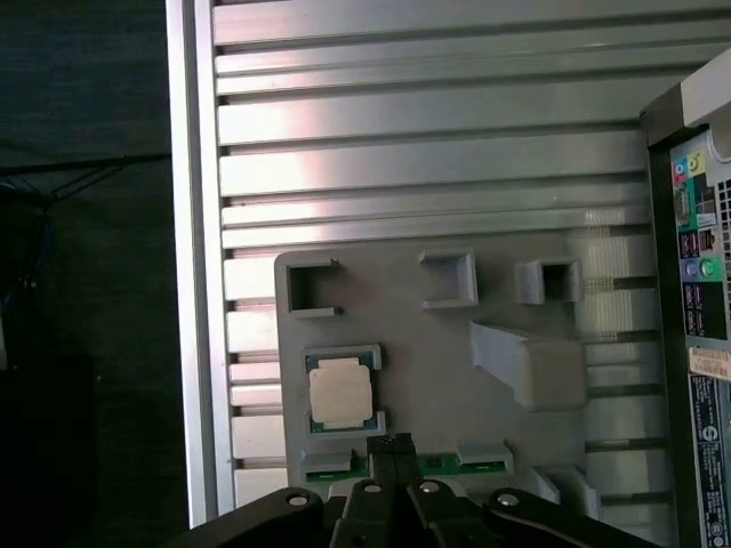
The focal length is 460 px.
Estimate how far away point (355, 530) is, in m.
0.09
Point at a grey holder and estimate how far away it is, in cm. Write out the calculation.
Pixel: (544, 371)
Edge pixels: (520, 403), (533, 336)
Apparent span = √((533 − 520)² + (403 − 336)²) = 68 px
Physical span ≈ 3.0 cm
Depth = focal length × physical span / apparent span = 460 × 3.0 / 68 = 20.3 cm
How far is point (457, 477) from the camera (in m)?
0.32
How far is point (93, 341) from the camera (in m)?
1.20
